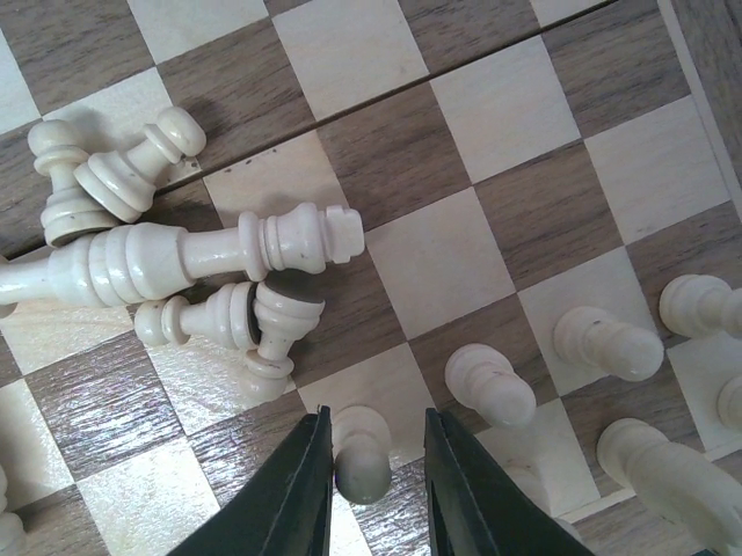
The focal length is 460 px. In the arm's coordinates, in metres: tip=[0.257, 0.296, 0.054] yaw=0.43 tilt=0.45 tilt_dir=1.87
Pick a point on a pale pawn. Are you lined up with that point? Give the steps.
Pale pawn: pixel (591, 338)
Going straight down, the gripper lands at: (378, 434)
Error right in the image ~ 0.049 m
Error up in the image ~ 0.019 m
Image right, in the arm's axes = (cos(yaw), sin(yaw)) = (cos(0.43), sin(0.43)) = (0.909, 0.417)
Image up, in the arm's axes = (-sin(yaw), cos(yaw)) = (-0.417, 0.909)
Move = error right * image right + error up * image up = 0.049 * (0.909, 0.417) + 0.019 * (-0.417, 0.909) = (0.037, 0.038) m
Target = tip + move = (0.257, 0.296) + (0.037, 0.038) = (0.294, 0.334) m
Distance to move = sqrt(0.037**2 + 0.038**2) = 0.053 m
Lined up (within 0.02 m)? 0.053 >= 0.02, so no
